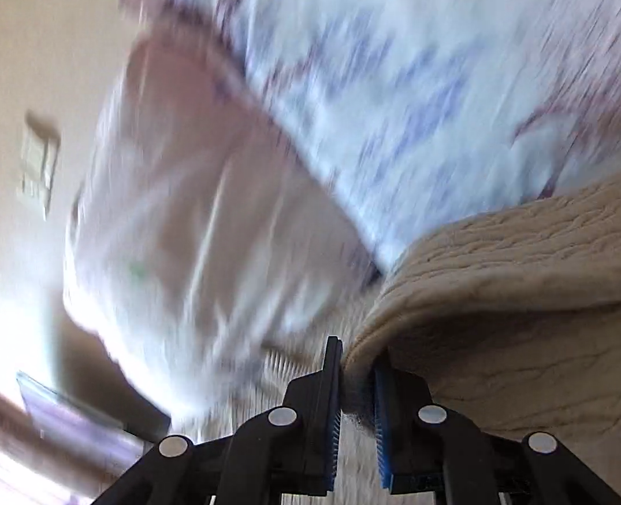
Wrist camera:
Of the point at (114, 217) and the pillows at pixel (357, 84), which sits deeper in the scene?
the point at (114, 217)
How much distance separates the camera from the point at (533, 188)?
about 19.2 centimetres
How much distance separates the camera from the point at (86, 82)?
about 35.3 centimetres
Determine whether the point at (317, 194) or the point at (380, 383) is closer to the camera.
the point at (380, 383)
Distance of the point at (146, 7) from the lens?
about 25.4 centimetres
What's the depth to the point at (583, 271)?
about 9.4 centimetres
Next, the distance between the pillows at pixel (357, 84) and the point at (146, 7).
about 23.6 centimetres
